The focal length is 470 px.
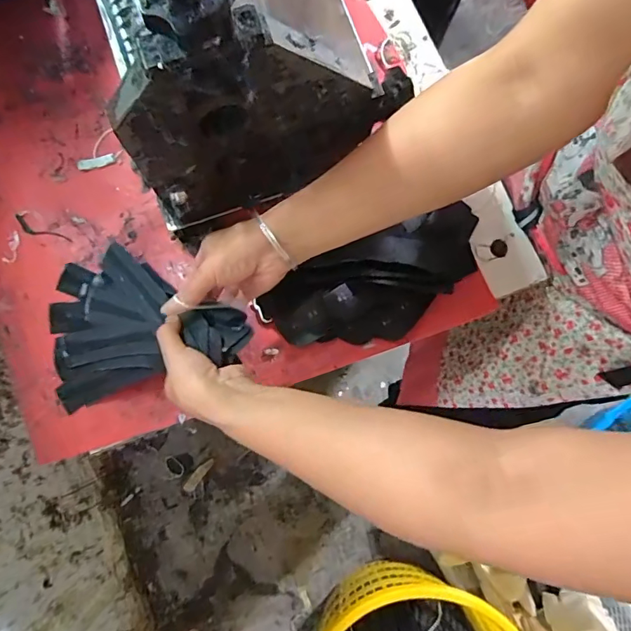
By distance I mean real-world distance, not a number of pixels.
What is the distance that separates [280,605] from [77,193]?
1.078 meters

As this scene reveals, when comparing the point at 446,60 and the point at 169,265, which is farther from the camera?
the point at 446,60

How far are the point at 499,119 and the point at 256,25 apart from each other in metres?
0.171

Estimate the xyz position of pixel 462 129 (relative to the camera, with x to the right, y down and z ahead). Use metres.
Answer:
(0.101, -0.129, 0.322)

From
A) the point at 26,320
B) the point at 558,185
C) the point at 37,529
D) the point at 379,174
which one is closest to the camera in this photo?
the point at 379,174

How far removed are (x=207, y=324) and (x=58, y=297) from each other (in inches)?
7.86

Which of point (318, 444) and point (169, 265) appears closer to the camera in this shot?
point (318, 444)

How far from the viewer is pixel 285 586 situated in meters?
1.164

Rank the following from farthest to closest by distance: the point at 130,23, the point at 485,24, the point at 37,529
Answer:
the point at 485,24 > the point at 37,529 > the point at 130,23

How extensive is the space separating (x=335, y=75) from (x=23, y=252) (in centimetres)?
40.4

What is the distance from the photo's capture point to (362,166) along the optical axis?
347mm

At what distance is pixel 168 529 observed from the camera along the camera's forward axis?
3.718 ft

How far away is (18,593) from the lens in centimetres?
68.3

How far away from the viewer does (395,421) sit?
0.309 m

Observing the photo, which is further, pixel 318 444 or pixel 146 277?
pixel 146 277

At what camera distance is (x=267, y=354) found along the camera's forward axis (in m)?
0.494

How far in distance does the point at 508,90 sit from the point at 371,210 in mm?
118

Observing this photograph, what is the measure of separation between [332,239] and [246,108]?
11.8 centimetres

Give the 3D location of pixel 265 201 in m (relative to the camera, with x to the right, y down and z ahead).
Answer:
(-0.050, -0.111, 0.447)

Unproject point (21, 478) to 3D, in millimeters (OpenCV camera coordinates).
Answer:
(-500, 275, 774)

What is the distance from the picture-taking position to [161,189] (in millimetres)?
365

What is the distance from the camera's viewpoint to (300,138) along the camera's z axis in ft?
1.221

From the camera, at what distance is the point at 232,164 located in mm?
370
